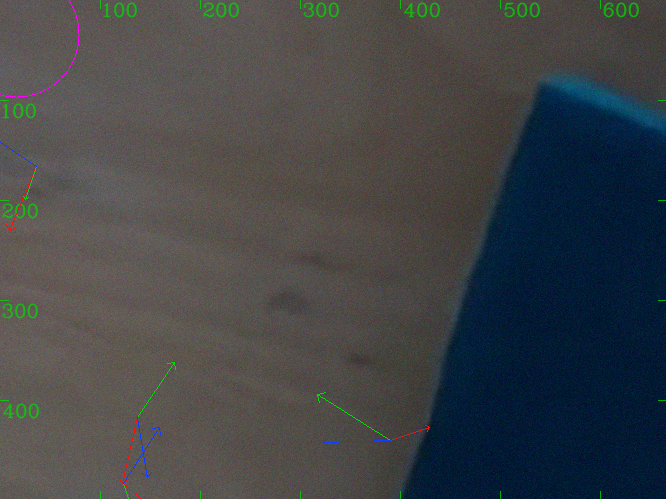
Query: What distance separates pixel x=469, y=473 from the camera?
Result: 4.1 inches
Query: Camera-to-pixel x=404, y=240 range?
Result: 4.6 inches
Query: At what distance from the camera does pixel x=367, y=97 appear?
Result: 4.6 inches
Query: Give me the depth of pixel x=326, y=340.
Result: 4.9 inches
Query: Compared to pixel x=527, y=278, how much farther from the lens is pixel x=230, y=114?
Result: 0.9 inches
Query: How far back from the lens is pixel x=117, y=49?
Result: 4.9 inches
